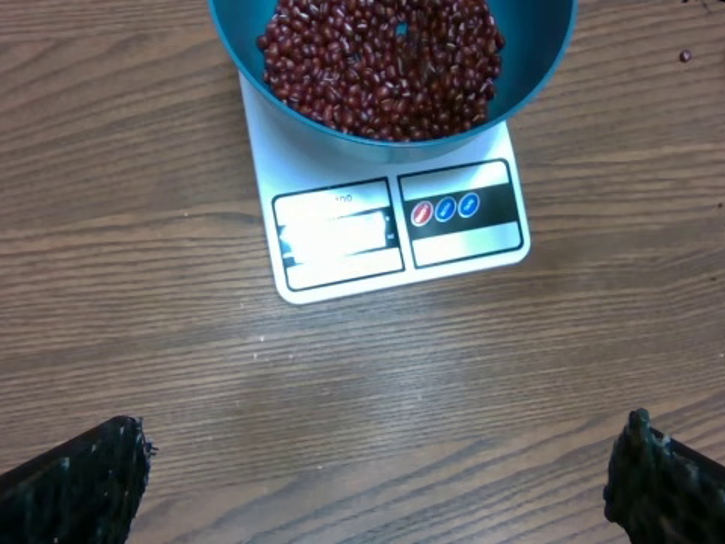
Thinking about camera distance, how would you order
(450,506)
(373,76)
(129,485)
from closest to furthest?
(129,485) < (373,76) < (450,506)

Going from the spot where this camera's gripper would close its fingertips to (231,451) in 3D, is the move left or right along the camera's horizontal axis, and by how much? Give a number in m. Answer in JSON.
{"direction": "left", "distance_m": 0.077}

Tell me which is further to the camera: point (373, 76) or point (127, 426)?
point (373, 76)

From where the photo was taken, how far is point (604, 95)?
32.6cm

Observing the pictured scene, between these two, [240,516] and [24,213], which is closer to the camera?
[240,516]

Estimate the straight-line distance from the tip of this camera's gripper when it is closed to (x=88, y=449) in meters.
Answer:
0.050

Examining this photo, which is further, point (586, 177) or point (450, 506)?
point (586, 177)

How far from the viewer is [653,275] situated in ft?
1.004

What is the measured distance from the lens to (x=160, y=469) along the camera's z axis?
0.907ft

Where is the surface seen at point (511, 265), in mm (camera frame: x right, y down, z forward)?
(93, -4, 303)

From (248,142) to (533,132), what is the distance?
18.5 centimetres

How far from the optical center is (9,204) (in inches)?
11.72

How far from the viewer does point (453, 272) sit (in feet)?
0.943

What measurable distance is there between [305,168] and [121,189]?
0.114 meters

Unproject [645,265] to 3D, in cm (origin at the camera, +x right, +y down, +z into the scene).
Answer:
(18.3, -0.4, 30.7)

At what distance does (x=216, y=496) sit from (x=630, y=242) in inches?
11.60

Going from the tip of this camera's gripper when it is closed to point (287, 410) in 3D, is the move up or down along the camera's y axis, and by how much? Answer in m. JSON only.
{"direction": "down", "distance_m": 0.045}

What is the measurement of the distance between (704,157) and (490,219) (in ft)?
0.550

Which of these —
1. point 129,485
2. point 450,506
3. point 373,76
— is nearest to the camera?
point 129,485

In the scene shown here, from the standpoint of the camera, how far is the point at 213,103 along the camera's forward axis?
31.4 cm

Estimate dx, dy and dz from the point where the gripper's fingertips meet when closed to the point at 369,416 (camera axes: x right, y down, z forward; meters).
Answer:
(0.000, 0.050, 0.190)

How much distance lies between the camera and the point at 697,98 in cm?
32.9

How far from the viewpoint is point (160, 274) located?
0.965ft

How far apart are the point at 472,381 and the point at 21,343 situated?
0.850 feet

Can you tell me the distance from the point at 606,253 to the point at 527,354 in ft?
0.278

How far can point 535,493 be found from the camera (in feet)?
0.923

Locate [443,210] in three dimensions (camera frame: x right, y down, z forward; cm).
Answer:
(4.8, -3.6, 28.9)
